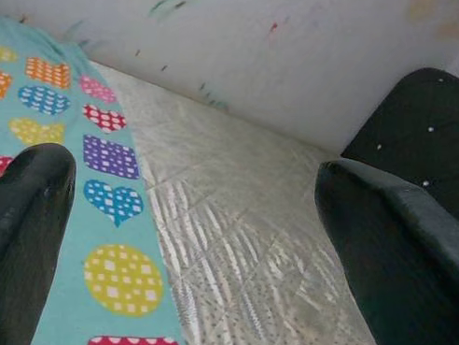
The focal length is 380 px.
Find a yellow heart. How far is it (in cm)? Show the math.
Location: (34, 133)
Edge pixels: (13, 131), (63, 131)
Apparent span = 63 - 13 = 50 px
Real span ≈ 11.1 cm
Depth = focal length × real span / apparent span = 380 × 11.1 / 50 = 84.4 cm
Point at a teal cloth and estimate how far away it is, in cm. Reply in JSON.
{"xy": [73, 319], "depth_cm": 49.5}
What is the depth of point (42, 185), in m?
0.076
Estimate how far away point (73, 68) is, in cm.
113.7
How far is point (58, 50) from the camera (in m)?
1.184
